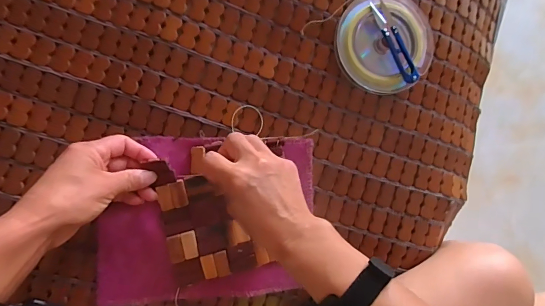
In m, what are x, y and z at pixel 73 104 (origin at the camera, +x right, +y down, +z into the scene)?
(-0.205, -0.050, 0.399)

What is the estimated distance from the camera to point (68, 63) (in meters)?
0.40

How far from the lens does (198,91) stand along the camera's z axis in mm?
405

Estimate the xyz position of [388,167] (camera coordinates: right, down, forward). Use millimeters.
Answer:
(141, 17, 426)

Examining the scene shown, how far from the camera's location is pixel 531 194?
0.81 m

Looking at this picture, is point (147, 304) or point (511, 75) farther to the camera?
point (511, 75)

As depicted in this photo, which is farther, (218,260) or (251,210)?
(218,260)

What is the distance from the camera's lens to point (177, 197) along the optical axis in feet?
1.29

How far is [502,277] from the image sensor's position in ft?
1.17

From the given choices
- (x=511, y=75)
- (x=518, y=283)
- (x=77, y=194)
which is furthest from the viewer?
(x=511, y=75)

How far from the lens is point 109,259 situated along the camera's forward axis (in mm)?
390

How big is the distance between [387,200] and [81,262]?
1.110 ft

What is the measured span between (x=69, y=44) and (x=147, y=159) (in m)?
0.15

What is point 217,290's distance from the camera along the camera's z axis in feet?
1.33

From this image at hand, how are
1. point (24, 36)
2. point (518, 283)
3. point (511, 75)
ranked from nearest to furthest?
point (518, 283) < point (24, 36) < point (511, 75)

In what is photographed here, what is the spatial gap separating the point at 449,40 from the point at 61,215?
0.45 m

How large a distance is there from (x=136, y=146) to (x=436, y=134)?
0.34 m

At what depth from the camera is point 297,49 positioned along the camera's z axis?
418 millimetres

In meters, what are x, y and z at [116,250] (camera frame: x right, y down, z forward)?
(-0.158, 0.099, 0.390)

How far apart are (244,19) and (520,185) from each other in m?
0.78

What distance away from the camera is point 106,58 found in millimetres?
399

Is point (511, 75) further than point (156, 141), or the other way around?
point (511, 75)

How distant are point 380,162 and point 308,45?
16.2 cm
